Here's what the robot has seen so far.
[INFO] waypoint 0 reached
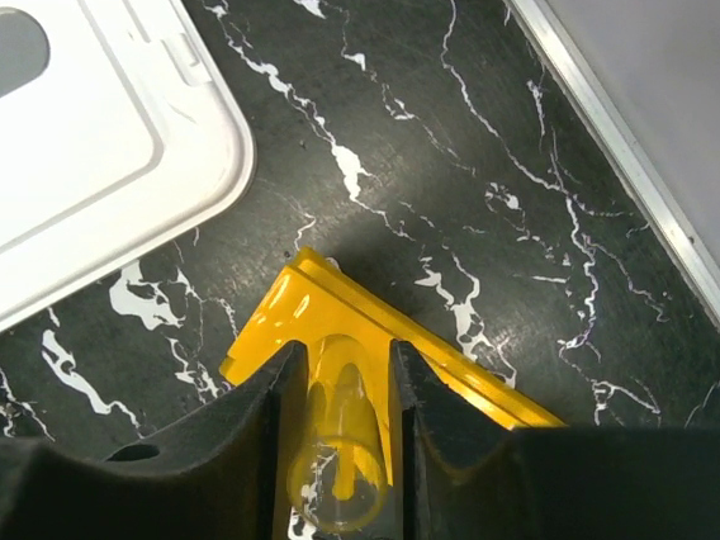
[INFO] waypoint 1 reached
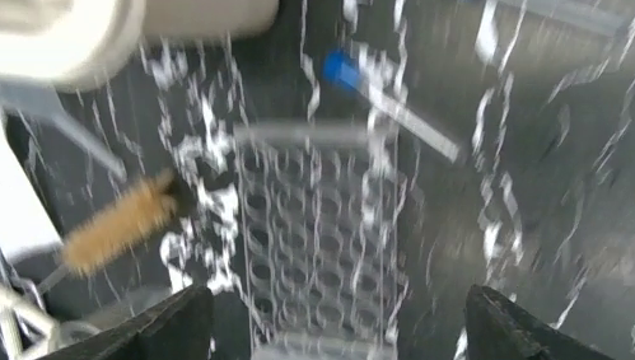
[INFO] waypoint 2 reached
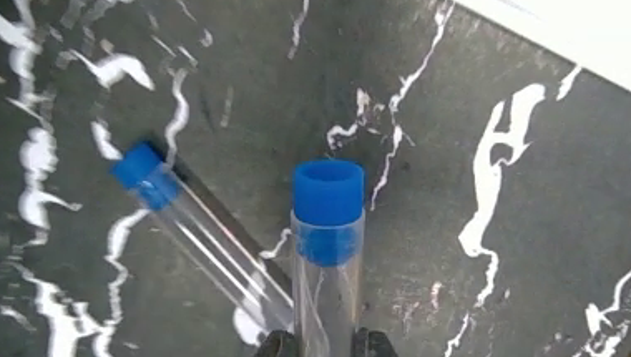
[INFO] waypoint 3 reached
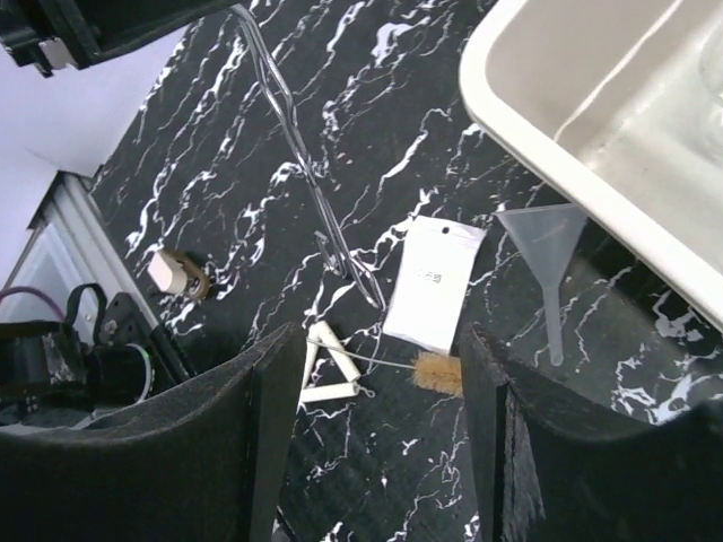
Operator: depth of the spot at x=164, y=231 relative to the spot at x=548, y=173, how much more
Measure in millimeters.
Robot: About 364 millimetres further away.
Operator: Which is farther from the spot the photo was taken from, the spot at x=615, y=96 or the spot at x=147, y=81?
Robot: The spot at x=147, y=81, it's more distant.
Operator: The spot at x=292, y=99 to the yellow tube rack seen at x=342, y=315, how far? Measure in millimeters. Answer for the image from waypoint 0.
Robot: About 133 millimetres, straight-line.
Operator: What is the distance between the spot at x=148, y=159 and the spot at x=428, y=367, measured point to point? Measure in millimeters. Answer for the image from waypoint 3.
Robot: roughly 420 millimetres
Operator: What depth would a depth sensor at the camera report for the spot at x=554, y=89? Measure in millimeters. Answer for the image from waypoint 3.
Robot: I'd estimate 252 millimetres.
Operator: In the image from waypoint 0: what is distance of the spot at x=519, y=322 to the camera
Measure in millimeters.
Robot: Maybe 284 millimetres.
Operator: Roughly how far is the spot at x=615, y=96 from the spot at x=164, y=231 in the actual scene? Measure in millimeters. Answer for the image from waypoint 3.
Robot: roughly 455 millimetres
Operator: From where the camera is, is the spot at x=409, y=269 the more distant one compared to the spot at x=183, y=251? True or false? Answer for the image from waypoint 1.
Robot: false
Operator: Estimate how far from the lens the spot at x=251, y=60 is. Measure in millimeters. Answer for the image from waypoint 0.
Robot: Estimated at 275 millimetres.
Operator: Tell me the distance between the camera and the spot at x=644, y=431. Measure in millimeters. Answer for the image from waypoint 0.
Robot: 34 millimetres or so.
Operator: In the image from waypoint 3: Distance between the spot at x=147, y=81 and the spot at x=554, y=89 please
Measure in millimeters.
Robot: I get 513 millimetres.
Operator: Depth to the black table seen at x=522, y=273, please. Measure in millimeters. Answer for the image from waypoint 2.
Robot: I'd say 213 millimetres.
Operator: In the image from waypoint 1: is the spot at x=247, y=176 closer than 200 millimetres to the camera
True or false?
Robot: false
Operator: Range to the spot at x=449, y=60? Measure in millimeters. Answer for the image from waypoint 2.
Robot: The spot at x=449, y=60 sits about 200 millimetres away.
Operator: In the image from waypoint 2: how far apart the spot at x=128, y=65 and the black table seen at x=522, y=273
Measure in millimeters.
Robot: roughly 128 millimetres
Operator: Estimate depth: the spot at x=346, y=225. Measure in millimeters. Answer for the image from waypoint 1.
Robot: About 303 millimetres.
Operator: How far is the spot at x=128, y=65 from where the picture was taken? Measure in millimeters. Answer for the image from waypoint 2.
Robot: About 205 millimetres.
